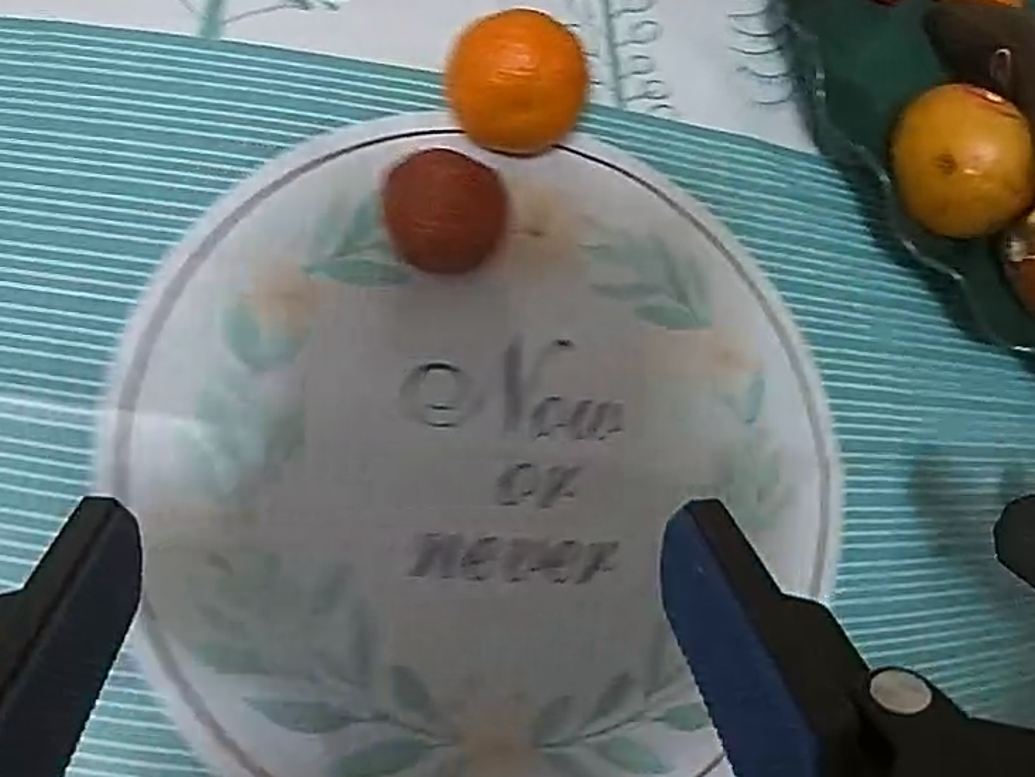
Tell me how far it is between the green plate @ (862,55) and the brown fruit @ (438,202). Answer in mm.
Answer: 208 mm.
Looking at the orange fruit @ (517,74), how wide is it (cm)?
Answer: 4 cm.
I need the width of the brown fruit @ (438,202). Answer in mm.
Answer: 30 mm.
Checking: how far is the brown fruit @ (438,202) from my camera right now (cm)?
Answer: 20 cm.
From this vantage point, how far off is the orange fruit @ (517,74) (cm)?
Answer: 22 cm.
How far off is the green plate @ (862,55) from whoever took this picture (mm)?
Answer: 295 mm.
